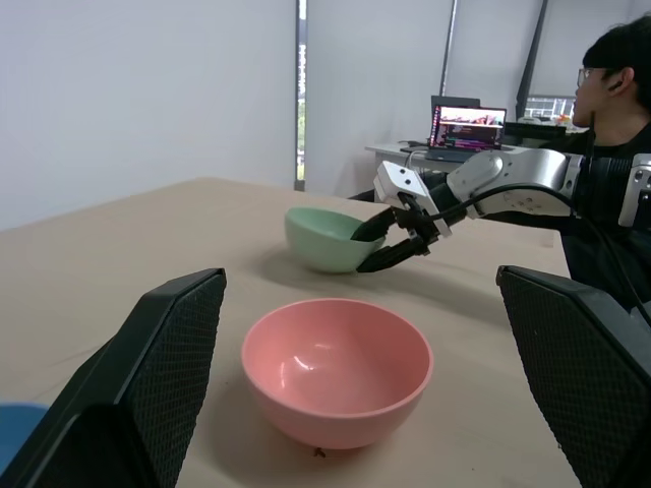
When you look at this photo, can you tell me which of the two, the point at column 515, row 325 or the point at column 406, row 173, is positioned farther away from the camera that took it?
That would be the point at column 406, row 173.
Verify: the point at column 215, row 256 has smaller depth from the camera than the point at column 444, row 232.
no
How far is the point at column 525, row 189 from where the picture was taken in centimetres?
Approximately 36.2 cm.
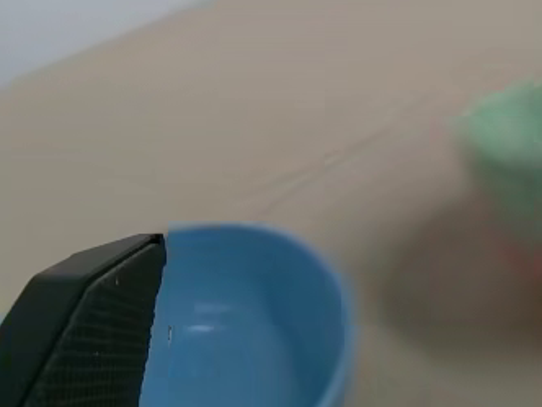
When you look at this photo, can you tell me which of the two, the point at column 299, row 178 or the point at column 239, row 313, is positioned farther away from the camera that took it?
That would be the point at column 299, row 178.
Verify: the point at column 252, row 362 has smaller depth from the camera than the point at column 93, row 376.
no
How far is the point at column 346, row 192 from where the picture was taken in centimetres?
Approximately 37.2 cm.
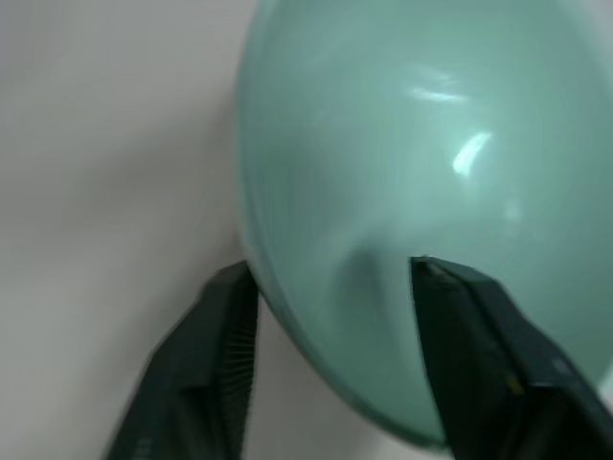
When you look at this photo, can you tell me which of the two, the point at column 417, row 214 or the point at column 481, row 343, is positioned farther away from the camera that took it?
That would be the point at column 417, row 214.
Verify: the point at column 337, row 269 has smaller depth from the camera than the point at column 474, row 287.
no
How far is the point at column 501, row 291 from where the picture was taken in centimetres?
Approximately 7.3 cm.
